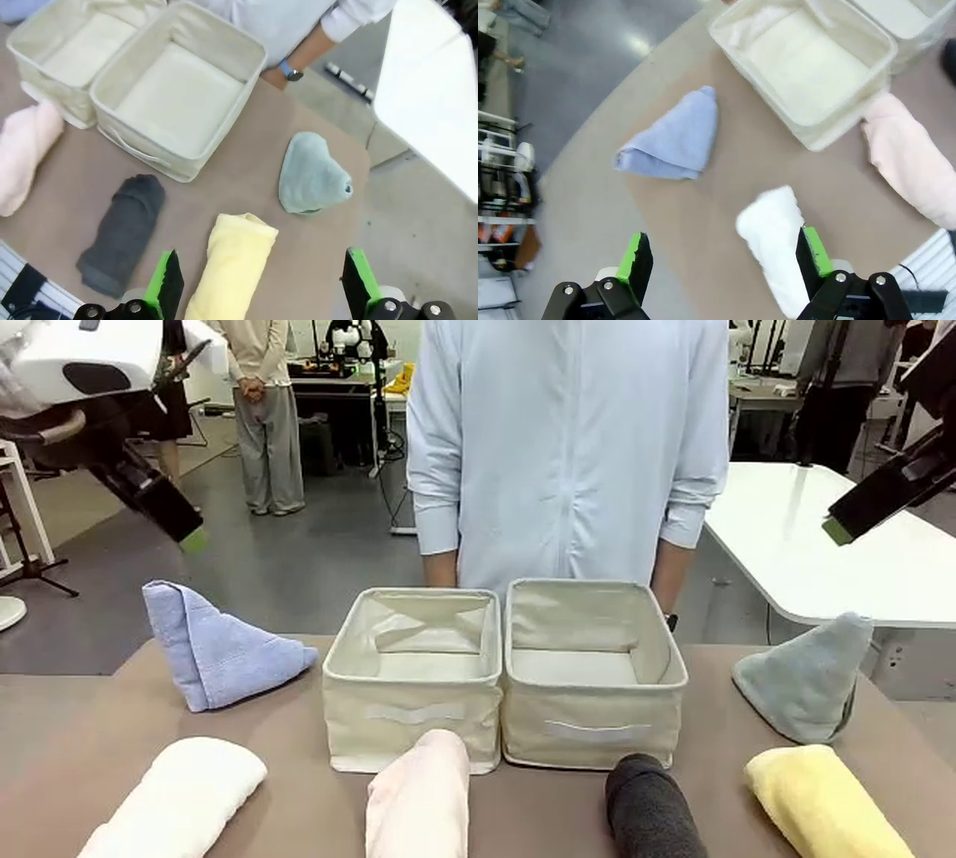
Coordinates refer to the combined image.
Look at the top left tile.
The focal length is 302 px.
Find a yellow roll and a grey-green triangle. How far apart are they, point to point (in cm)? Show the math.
Yellow roll: at (228, 278), depth ≈ 45.5 cm
Grey-green triangle: at (311, 176), depth ≈ 51.5 cm
Offset across the image ≈ 21.0 cm
Depth offset = 51.5 - 45.5 = 6.0 cm
Total distance = sqrt(offset across the image^2 + depth offset^2) = sqrt(21.0^2 + 6.0^2) = 21.8 cm
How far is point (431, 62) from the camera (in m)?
1.074
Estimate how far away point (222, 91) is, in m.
0.630
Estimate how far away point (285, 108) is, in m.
0.686
